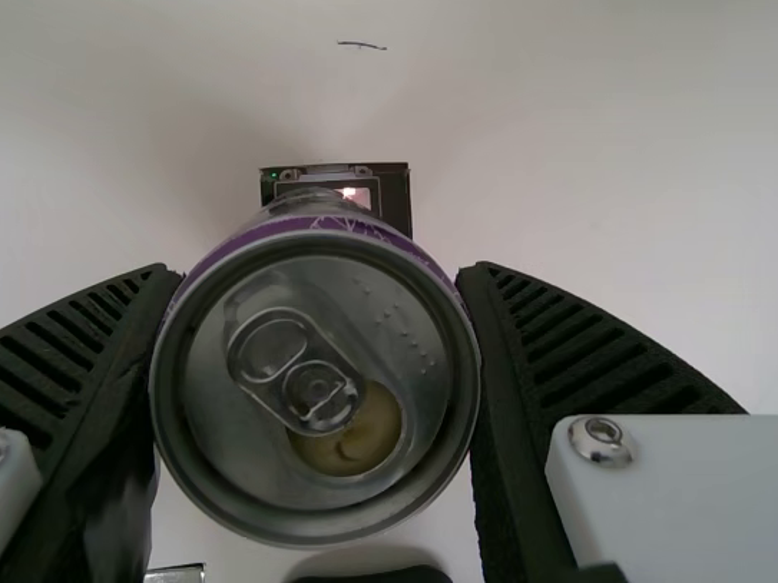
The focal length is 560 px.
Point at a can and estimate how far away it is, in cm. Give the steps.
Location: (314, 368)
Edge pixels: (194, 502), (434, 262)
Span in the image = sqrt((434 - 194)^2 + (502 - 262)^2) = 339 px
Physical span: about 5.8 cm
Distance from the camera = focal length * physical span / span in the image = 560 * 5.8 / 339 = 9.6 cm
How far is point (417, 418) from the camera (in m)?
0.10
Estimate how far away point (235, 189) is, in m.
0.26
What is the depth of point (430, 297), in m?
0.10
